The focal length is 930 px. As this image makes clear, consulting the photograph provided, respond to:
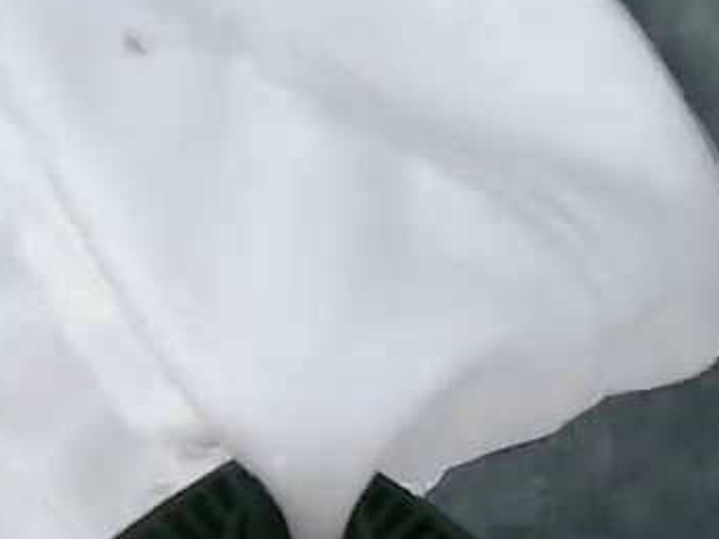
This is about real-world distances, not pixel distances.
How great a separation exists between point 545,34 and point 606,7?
12 millimetres

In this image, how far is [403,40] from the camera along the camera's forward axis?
185mm

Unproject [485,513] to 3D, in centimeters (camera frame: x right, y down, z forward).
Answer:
(3.2, 6.2, 23.4)

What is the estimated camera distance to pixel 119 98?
0.176 metres

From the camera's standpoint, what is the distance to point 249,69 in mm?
181

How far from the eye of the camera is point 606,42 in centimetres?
18.2

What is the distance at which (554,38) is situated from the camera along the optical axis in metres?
0.183

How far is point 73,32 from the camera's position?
17.8 centimetres

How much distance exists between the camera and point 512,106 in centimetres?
18.2

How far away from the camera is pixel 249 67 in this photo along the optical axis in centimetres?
18.1

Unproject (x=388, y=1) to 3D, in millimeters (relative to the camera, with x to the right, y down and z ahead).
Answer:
(6, -52, 186)

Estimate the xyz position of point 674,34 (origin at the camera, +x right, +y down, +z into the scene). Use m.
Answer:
(0.072, -0.053, 0.215)

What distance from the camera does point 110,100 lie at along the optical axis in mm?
176
